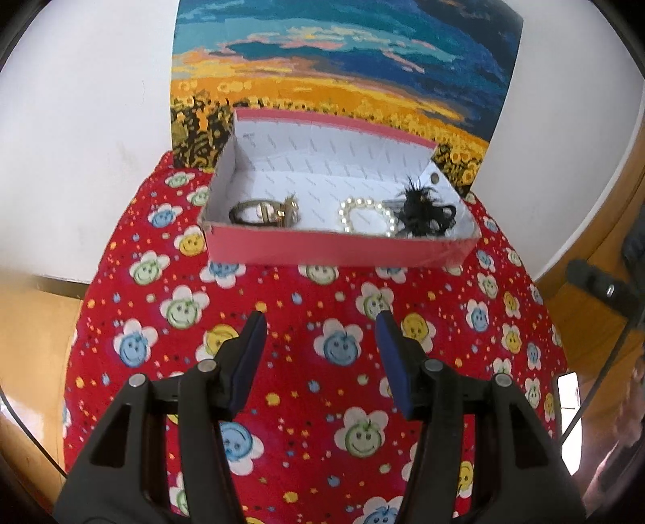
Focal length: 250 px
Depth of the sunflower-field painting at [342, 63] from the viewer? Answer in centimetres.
About 23.4cm
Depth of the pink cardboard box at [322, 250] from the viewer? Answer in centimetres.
About 20.6cm
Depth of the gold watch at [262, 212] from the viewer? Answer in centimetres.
About 24.5cm
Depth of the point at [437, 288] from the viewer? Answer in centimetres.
About 23.6cm
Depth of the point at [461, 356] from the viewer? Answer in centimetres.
About 19.0cm
